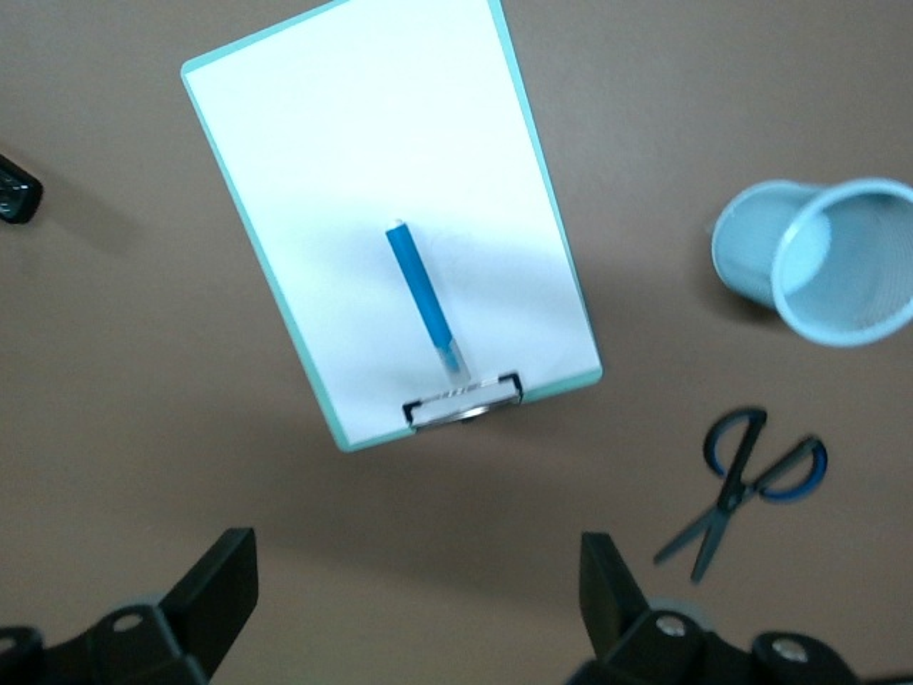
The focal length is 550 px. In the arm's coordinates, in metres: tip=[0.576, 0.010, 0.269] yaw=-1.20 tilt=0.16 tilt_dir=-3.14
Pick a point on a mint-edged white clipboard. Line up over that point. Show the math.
Mint-edged white clipboard: pixel (360, 114)
Going straight down, the gripper lands at: (462, 332)
Gap right in the image ≈ -0.069 m
Gap up in the image ≈ 0.156 m
Image right, in the arm's axes = (cos(yaw), sin(yaw)) = (cos(-1.20), sin(-1.20)) = (0.362, -0.932)
Image up, in the arm's axes = (-sin(yaw), cos(yaw)) = (0.932, 0.362)
Move = gap right × image right + gap up × image up = -0.069 × (0.362, -0.932) + 0.156 × (0.932, 0.362) = (0.120, 0.121) m
New position = tip + move = (0.576, 0.010) + (0.120, 0.121) = (0.696, 0.131) m
Distance to move = √(0.120² + 0.121²) = 0.170 m
Lined up before the move (within 0.02 m)? 0.170 ≥ 0.02, so no
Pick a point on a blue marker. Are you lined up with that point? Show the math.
Blue marker: pixel (401, 239)
Going straight down, the gripper lands at: (462, 332)
Gap right in the image ≈ -0.041 m
Gap up in the image ≈ 0.071 m
Image right, in the arm's axes = (cos(yaw), sin(yaw)) = (cos(-1.20), sin(-1.20)) = (0.362, -0.932)
Image up, in the arm's axes = (-sin(yaw), cos(yaw)) = (0.932, 0.362)
Move = gap right × image right + gap up × image up = -0.041 × (0.362, -0.932) + 0.071 × (0.932, 0.362) = (0.051, 0.064) m
New position = tip + move = (0.576, 0.010) + (0.051, 0.064) = (0.627, 0.074) m
Distance to move = √(0.051² + 0.064²) = 0.082 m
Lined up (within 0.02 m)? 0.082 ≥ 0.02, so no
